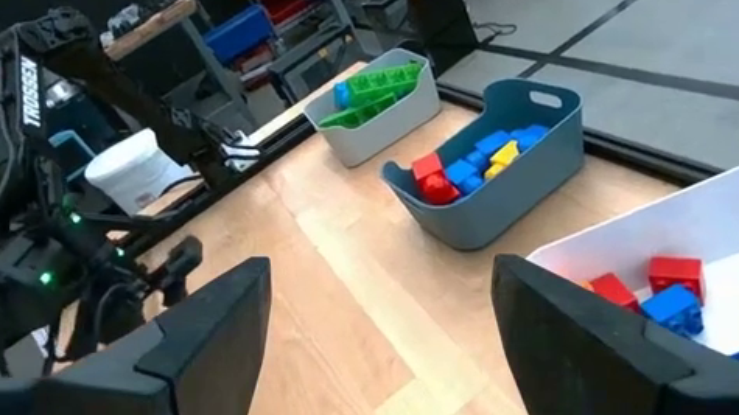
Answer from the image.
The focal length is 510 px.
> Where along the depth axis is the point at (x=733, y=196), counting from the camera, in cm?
Roughly 38.0cm.
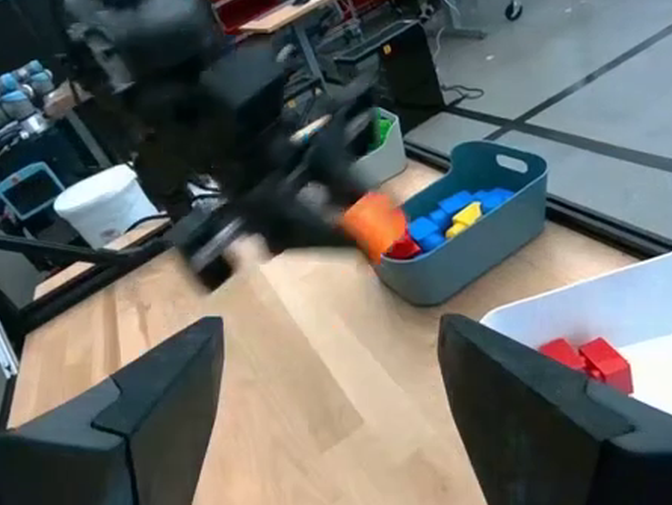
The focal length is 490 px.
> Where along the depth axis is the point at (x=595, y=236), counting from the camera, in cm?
Roughly 52.2cm.
